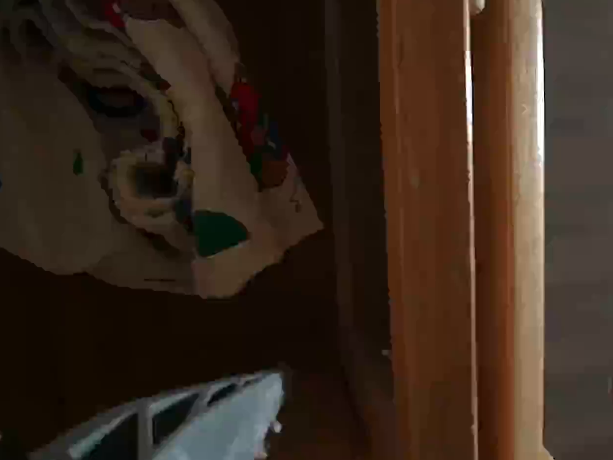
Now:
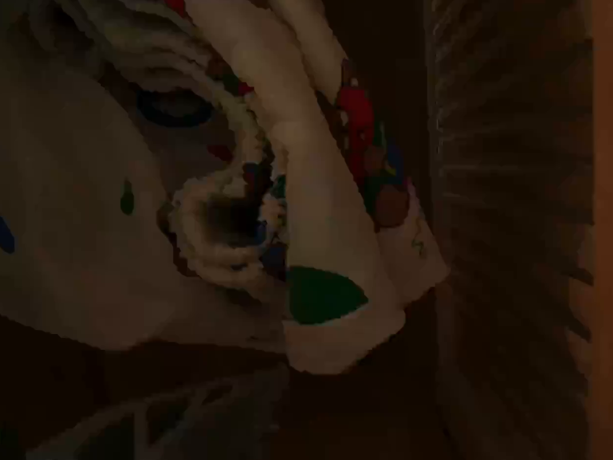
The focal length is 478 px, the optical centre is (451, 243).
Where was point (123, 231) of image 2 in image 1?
[74, 186]
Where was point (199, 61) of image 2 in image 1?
[133, 64]
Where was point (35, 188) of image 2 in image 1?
[15, 149]
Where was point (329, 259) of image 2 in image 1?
[222, 204]
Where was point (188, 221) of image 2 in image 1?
[121, 180]
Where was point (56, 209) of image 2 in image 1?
[28, 165]
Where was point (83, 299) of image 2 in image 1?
[44, 231]
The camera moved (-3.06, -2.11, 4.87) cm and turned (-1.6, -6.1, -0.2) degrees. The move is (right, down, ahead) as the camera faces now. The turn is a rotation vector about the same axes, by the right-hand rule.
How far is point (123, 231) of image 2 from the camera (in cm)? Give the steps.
Same point in image 1: (74, 186)
Lens distortion: too large to triangulate
Depth by eye ~ 11.2 cm
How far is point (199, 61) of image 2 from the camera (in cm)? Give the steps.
Same point in image 1: (133, 64)
Lens distortion: too large to triangulate
Depth by eye ~ 11.3 cm
